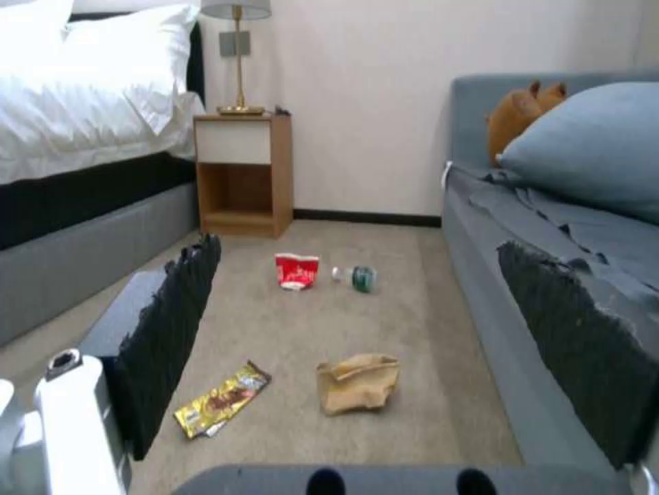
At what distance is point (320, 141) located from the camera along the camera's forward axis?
1.815 m

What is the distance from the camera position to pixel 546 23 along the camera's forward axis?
1.513m

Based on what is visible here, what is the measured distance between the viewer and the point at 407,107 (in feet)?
5.577

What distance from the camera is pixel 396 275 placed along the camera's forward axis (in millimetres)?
1285

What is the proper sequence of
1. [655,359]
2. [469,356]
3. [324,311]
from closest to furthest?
[655,359] < [469,356] < [324,311]

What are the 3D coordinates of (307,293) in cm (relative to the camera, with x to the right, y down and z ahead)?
(-7.6, 11.4, 115.1)

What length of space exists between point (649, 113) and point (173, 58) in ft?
5.832

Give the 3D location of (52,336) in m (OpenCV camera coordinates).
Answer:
(-0.764, 0.181, 0.910)

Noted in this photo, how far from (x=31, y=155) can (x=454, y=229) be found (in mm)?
1335

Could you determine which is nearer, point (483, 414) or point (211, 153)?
point (483, 414)

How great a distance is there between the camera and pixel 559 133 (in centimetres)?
73.9

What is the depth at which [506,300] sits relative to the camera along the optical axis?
2.189 ft

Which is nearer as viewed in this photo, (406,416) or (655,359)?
(655,359)

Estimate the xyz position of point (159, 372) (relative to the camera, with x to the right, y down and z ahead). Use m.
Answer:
(-0.041, 0.022, 0.080)

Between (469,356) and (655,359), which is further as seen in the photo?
(469,356)

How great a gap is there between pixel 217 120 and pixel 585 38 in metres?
1.698

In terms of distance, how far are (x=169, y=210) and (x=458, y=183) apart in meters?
1.210

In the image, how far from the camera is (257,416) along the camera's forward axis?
691mm

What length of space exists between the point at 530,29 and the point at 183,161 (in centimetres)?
170.7

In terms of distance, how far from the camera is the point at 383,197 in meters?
1.809

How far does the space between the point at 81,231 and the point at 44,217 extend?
0.100 meters

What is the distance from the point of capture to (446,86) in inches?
64.82

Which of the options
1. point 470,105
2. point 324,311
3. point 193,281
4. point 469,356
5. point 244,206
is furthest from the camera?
point 244,206
